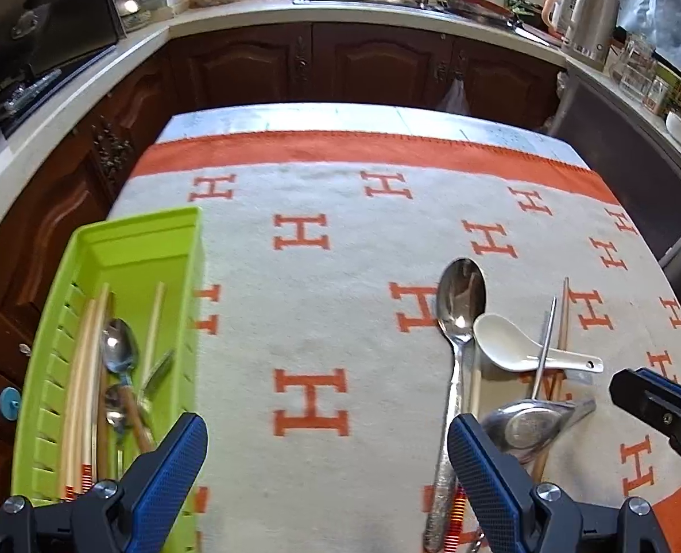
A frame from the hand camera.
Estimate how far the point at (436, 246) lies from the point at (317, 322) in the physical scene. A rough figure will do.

About 5 in

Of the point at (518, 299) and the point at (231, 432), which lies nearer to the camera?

The point at (231, 432)

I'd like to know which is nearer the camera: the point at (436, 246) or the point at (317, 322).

The point at (317, 322)

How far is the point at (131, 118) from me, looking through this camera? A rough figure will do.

About 22 in

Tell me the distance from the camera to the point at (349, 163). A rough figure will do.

About 15 in

